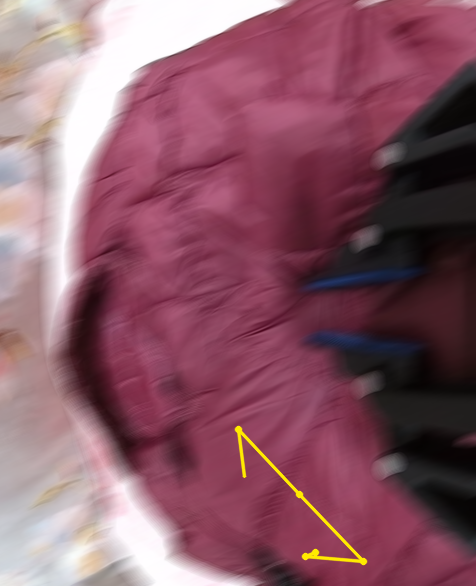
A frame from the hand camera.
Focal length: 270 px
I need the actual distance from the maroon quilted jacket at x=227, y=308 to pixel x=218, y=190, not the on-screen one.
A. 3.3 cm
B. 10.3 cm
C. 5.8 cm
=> C
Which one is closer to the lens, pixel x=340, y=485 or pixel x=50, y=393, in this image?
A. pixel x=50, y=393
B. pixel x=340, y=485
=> B
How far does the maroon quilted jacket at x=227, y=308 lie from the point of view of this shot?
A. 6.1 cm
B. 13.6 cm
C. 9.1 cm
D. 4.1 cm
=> B
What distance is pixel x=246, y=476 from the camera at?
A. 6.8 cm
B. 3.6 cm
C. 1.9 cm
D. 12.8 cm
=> D
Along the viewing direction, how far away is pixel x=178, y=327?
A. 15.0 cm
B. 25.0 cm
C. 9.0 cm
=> A
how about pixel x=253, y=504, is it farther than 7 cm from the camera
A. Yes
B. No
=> A
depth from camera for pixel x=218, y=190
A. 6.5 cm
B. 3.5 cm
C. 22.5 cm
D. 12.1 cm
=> D
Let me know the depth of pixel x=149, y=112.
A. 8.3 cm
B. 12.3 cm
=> B
